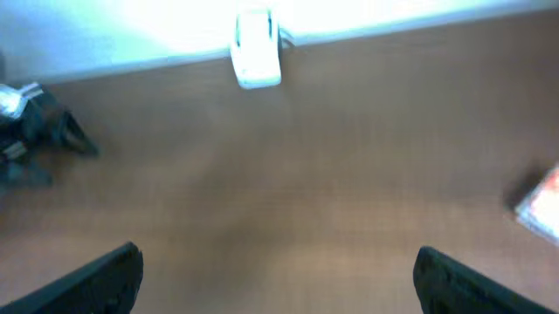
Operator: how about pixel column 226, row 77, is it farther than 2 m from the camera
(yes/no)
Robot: no
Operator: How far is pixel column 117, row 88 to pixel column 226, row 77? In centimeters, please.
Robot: roughly 30.7 cm
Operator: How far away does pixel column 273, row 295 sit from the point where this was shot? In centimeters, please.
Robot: 31.4 cm or so.
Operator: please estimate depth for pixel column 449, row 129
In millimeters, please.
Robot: Around 403 mm.
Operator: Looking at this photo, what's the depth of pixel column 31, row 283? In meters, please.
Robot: It's 0.397 m away.
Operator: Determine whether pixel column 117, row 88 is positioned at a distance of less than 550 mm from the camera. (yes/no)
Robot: no
